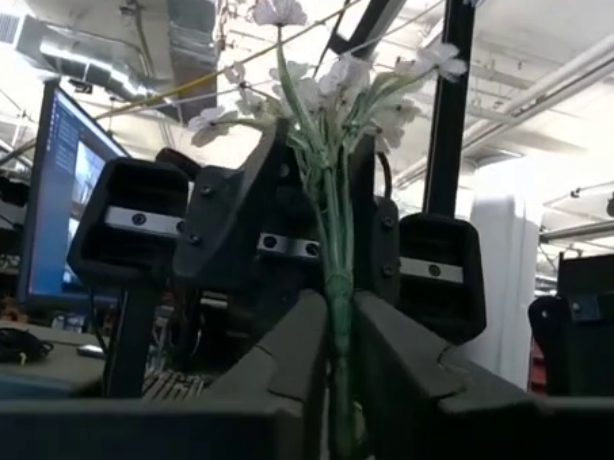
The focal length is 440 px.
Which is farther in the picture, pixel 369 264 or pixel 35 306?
pixel 35 306

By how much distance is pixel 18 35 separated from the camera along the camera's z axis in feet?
9.66

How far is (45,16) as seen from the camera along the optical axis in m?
3.09

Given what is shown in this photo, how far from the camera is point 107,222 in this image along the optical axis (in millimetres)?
185

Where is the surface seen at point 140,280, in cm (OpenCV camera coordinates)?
(-7.2, 2.2, 18.7)

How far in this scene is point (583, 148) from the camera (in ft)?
12.39

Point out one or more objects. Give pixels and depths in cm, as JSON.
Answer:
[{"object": "single white spray", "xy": [331, 108], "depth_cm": 13.1}]

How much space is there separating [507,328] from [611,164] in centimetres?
175.8

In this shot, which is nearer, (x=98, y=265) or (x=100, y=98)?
(x=98, y=265)

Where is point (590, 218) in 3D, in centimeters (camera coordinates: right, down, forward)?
(291.1, -11.8, 452.4)

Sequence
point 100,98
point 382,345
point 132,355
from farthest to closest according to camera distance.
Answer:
point 100,98
point 132,355
point 382,345

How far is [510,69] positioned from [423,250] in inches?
128.29

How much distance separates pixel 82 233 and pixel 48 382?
0.69 meters

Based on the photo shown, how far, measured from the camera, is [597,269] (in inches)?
99.89

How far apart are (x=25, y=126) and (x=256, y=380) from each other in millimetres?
4848

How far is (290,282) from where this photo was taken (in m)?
0.20

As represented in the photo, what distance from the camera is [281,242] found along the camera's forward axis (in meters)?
0.19

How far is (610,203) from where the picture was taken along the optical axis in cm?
427.8
